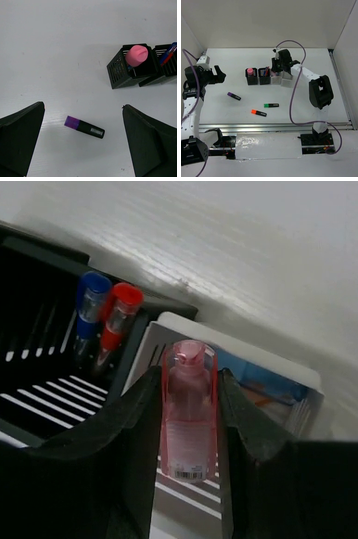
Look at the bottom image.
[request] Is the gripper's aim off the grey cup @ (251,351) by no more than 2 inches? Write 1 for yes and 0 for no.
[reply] 1
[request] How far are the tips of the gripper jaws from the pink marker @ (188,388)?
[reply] About 1.2 centimeters
